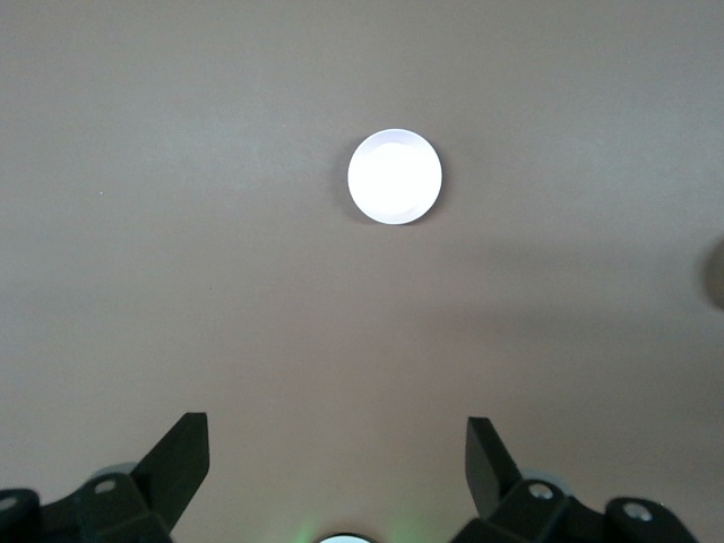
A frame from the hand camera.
The distance from the camera to the white bowl at (x=396, y=170) is 59.9 centimetres.
The breadth of the white bowl at (x=396, y=170) is about 12.1 centimetres.
